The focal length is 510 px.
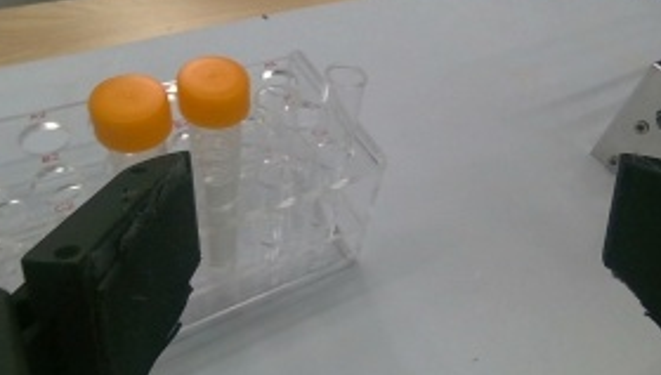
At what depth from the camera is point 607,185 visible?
0.315 meters

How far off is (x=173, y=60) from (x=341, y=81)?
20.2 centimetres

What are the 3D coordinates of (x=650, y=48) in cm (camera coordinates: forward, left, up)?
(43.3, -28.1, 12.2)

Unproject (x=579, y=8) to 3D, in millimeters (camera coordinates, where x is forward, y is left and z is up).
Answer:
(464, -233, 168)

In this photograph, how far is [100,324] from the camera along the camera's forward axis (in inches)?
2.61

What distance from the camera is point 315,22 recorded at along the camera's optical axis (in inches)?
15.48

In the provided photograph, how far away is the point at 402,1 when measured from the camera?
0.431 metres

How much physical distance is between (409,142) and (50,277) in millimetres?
271

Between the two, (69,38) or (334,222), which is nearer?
(334,222)

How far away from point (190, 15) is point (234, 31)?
6.8 cm

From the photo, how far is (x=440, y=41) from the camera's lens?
1.310 feet

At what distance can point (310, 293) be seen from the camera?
9.58 inches

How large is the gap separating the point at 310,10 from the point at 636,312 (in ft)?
1.001

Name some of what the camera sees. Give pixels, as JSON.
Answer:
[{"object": "clear plastic rack", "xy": [322, 196]}]

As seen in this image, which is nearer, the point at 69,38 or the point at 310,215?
the point at 310,215

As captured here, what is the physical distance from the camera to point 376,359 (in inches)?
8.90

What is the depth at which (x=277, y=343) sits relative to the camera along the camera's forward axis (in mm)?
226

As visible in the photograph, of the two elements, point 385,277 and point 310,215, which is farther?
point 385,277
